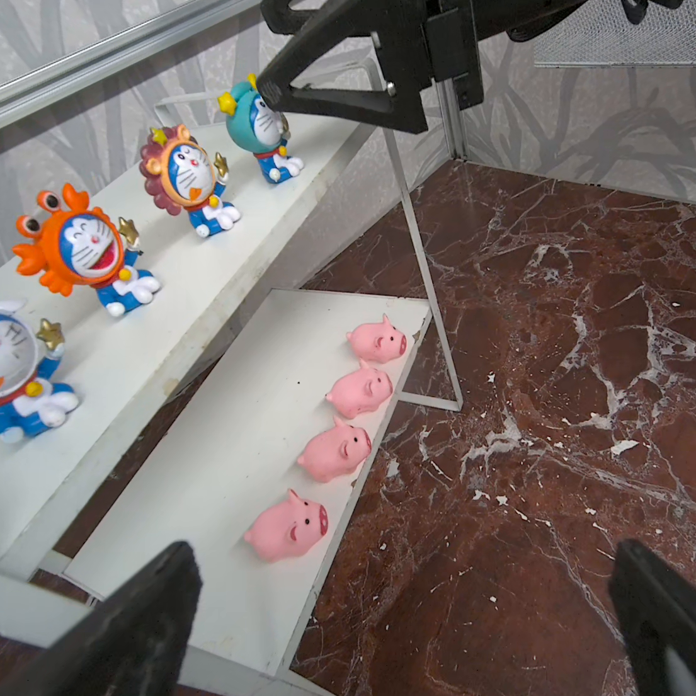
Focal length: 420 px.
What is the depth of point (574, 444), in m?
0.44
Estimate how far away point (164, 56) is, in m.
0.55
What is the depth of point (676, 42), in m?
0.52
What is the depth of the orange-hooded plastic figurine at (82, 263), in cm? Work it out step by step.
Physical size ≈ 3.4 cm
Edges: (65, 295), (108, 218)
Size in the image = √((108 - 65)² + (295 - 218)²) = 88 px
Depth = focal length · physical size / size in the image = 420 · 3.4 / 88 = 16.2 cm
